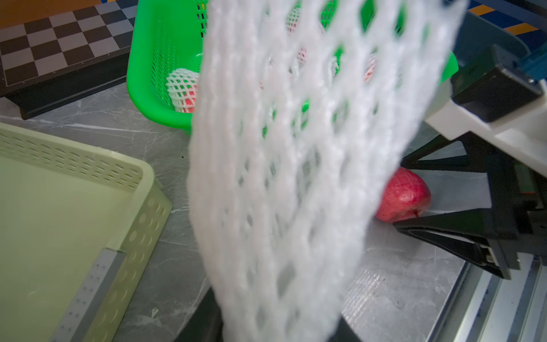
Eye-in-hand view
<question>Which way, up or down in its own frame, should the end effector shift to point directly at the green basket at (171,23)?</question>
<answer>up</answer>
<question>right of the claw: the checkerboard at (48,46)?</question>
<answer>no</answer>
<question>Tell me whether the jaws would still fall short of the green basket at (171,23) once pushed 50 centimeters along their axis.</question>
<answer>no</answer>
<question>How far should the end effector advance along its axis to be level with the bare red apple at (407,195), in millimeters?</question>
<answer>approx. 97 millimeters</answer>
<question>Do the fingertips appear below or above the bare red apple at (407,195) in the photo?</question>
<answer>below</answer>
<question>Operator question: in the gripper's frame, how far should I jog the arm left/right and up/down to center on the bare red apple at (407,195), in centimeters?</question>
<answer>right 14.1 centimeters and down 2.2 centimeters</answer>
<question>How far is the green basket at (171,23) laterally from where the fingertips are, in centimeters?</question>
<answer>left 14.3 centimeters</answer>
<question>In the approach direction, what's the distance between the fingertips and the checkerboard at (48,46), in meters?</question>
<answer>approx. 0.272 meters</answer>
